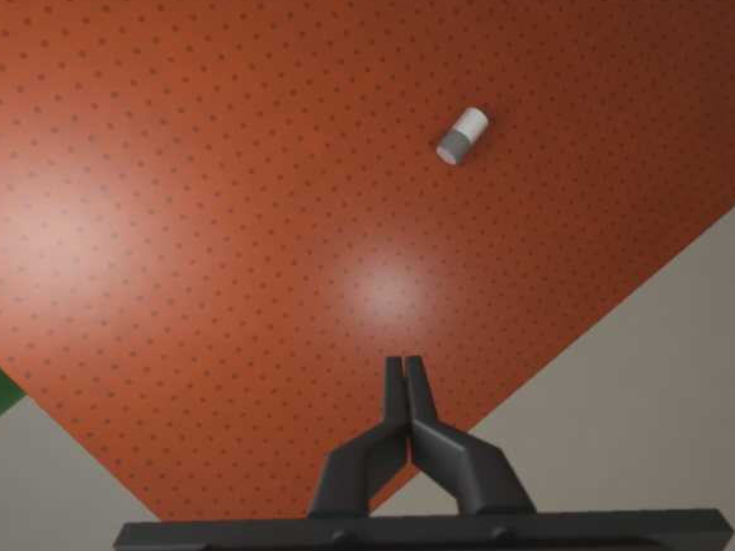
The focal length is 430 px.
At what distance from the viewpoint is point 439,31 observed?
41.3 cm

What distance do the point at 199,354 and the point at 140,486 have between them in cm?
13.4

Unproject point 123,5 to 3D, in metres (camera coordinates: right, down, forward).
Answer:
(-0.194, -0.215, 0.345)

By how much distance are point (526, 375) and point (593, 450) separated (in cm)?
123.9

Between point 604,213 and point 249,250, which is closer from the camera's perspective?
point 249,250

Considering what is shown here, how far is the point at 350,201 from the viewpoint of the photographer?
41.3cm

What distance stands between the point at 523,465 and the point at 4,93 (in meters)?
1.527

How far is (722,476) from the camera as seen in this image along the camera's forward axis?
165.3 centimetres

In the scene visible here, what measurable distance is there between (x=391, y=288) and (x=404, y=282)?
1.5 cm

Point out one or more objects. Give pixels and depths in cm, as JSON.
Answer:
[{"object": "battery", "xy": [462, 136], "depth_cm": 40.6}]

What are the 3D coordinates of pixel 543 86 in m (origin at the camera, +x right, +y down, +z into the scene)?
(0.186, -0.198, 0.449)

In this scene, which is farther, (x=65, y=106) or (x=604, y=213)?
(x=604, y=213)

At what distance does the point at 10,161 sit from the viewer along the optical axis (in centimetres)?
34.0

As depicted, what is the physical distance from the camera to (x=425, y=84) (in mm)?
417

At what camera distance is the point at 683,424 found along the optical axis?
1560 millimetres

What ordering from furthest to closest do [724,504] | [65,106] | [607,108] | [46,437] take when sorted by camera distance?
[724,504]
[46,437]
[607,108]
[65,106]

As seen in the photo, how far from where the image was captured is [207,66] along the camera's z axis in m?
0.366

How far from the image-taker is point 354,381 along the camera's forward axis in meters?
0.439
